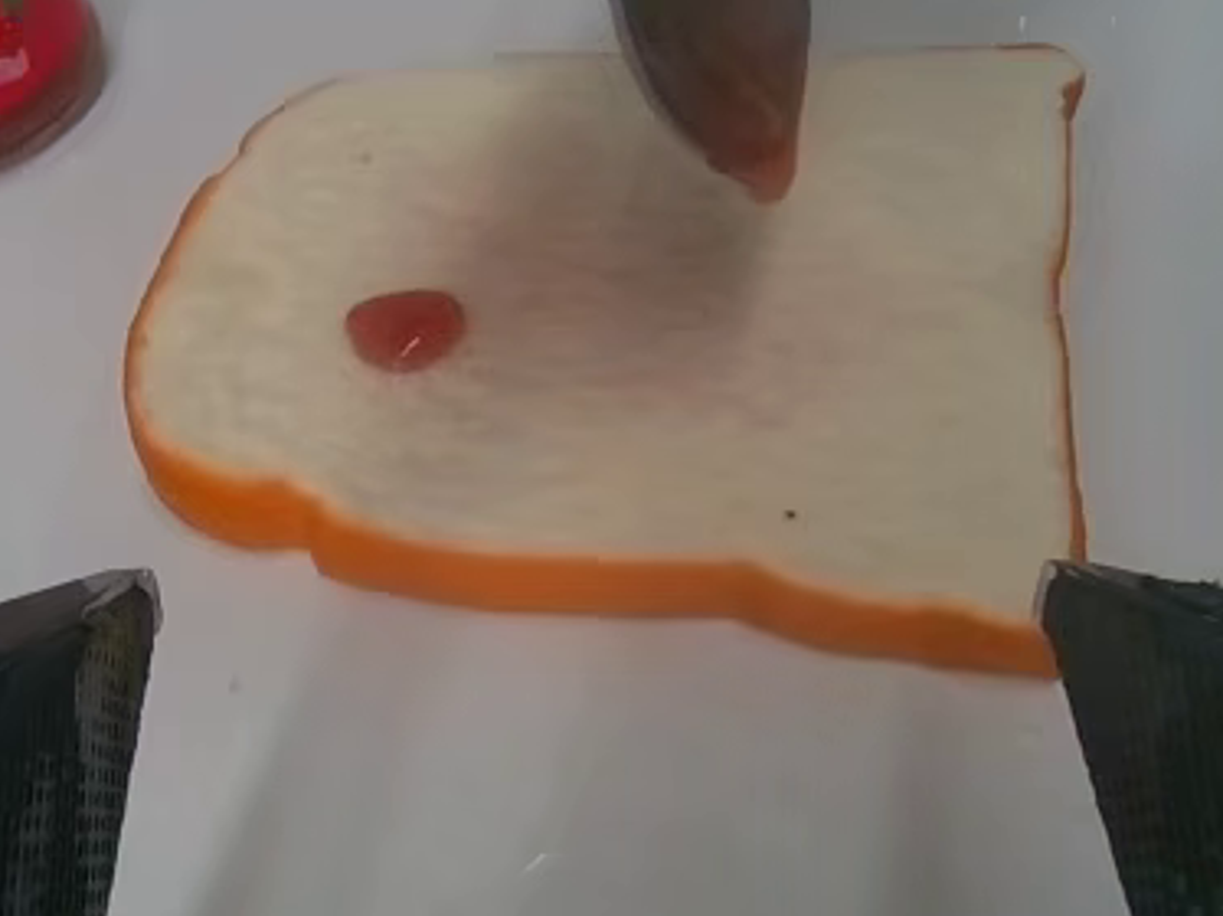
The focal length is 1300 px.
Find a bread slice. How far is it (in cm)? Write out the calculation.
Location: (779, 420)
Edge pixels: (129, 361), (1064, 361)
Size in pixels = 1064 - 129 = 935 px
Real size ≈ 13.5 cm
Depth = focal length · real size / size in pixels = 1300 · 13.5 / 935 = 18.8 cm
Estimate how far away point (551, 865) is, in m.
0.154
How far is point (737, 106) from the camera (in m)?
0.140
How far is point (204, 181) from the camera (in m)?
0.241
